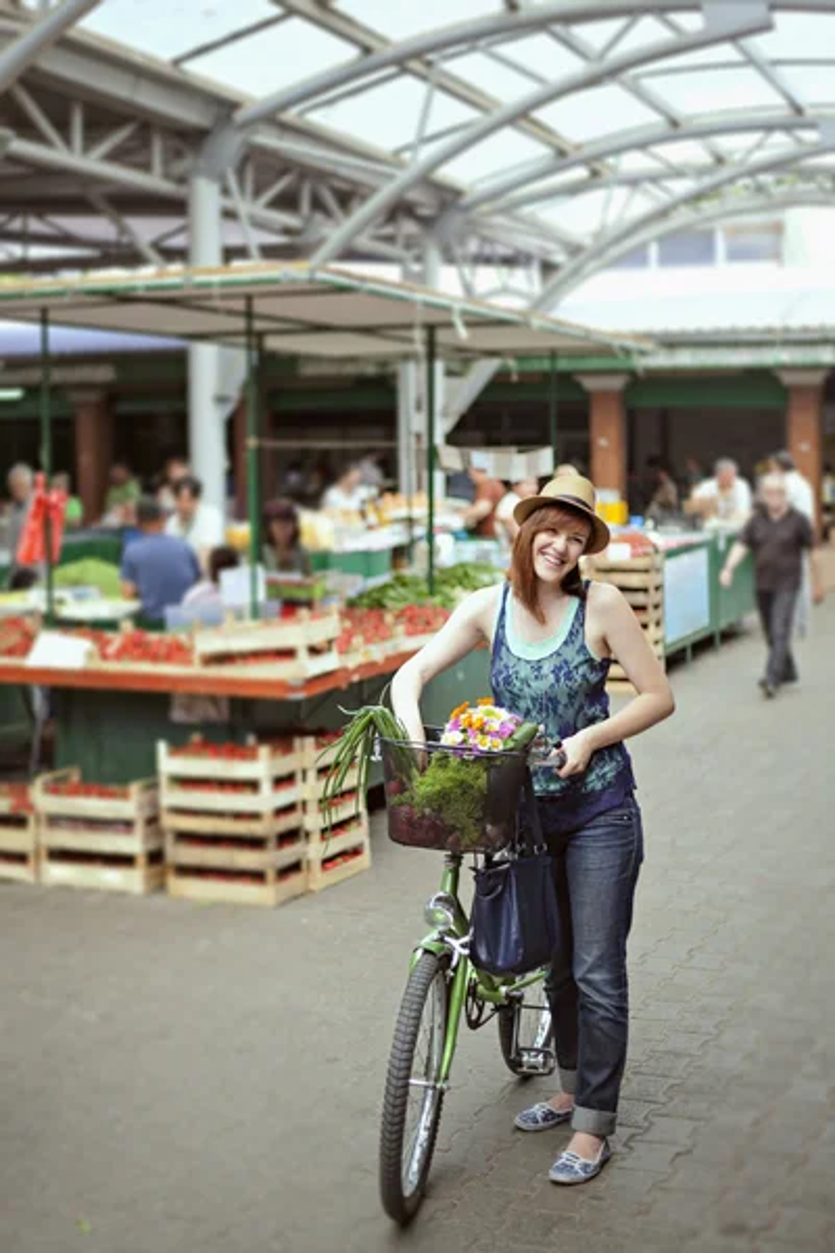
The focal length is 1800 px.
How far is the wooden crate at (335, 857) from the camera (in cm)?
792.6
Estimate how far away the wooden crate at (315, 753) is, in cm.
777.7
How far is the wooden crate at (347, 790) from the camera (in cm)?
773.8
